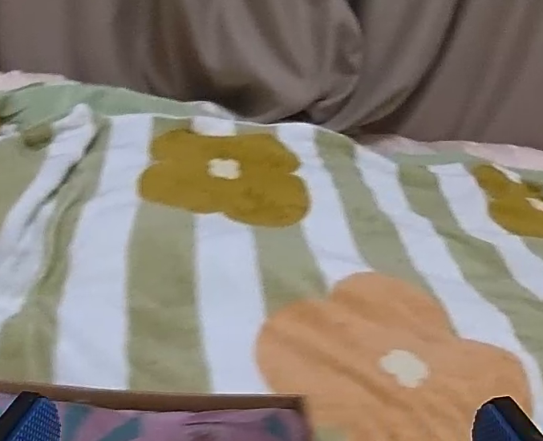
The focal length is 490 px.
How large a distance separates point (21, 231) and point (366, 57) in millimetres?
715

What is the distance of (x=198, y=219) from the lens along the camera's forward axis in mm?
606

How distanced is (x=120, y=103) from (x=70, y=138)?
156 millimetres

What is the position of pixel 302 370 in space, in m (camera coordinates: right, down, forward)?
(0.028, 0.134, 0.430)

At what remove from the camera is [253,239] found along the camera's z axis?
57.8 centimetres

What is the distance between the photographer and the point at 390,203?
2.457ft

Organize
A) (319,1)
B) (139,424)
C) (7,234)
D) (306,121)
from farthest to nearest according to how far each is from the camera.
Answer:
(306,121) → (319,1) → (7,234) → (139,424)

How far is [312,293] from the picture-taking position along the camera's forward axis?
1.698 ft

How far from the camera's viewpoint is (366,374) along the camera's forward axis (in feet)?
1.395

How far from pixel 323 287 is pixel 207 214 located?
190mm

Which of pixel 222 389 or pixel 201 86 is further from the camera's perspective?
pixel 201 86

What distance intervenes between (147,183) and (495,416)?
62.7cm

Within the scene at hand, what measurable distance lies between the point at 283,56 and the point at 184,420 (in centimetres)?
75.1

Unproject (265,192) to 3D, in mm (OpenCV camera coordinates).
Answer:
(-8, -41, 700)

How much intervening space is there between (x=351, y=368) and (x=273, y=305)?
0.109 meters

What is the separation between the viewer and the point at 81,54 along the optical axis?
0.901m

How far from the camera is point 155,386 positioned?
0.391m

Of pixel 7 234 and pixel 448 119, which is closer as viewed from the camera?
pixel 7 234

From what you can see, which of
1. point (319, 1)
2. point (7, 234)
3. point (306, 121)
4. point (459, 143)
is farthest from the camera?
point (459, 143)

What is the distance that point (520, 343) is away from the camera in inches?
18.84

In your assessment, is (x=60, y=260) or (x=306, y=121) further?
(x=306, y=121)

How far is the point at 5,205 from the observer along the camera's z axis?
1.613 ft

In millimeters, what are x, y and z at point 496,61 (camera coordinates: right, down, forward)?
(522, -380, 1029)
